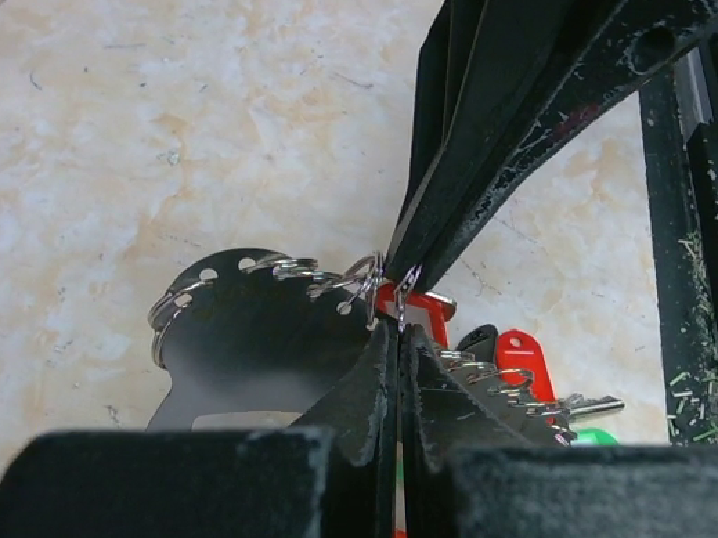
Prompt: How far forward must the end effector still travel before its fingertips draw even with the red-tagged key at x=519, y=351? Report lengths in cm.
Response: 4.3 cm

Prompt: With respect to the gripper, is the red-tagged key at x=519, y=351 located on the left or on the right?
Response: right

